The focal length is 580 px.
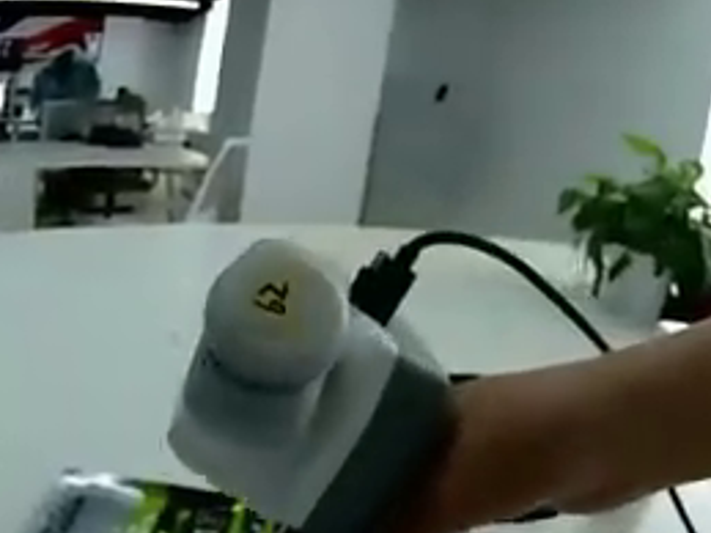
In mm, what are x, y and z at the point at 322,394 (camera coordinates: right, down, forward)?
(-9, 34, 153)

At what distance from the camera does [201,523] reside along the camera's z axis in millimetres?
334

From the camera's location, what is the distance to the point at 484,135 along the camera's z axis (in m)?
3.38

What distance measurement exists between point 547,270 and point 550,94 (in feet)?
6.74

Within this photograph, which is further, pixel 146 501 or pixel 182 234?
pixel 182 234

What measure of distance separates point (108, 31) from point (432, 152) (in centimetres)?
398.2

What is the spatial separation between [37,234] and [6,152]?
75.38 inches

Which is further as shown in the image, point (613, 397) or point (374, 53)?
point (374, 53)

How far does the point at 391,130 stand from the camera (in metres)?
4.06

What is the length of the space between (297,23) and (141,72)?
11.780 feet

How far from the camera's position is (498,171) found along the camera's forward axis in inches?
129.97

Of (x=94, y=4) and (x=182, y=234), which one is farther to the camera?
(x=94, y=4)

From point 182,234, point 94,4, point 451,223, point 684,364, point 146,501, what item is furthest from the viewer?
point 94,4

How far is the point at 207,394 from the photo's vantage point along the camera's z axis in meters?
0.15

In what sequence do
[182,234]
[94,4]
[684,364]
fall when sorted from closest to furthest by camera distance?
[684,364]
[182,234]
[94,4]

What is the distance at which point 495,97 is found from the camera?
330.5cm

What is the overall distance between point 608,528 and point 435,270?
0.73m

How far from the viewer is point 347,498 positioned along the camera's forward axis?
0.16 metres

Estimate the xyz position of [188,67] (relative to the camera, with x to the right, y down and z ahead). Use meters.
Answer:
(-1.766, -2.216, 5.882)

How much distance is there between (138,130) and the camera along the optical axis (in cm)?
300.1

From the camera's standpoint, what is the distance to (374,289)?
0.592ft

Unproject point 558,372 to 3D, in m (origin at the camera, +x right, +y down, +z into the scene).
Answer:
(0.062, 0.030, 0.168)

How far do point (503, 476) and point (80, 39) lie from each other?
6447mm
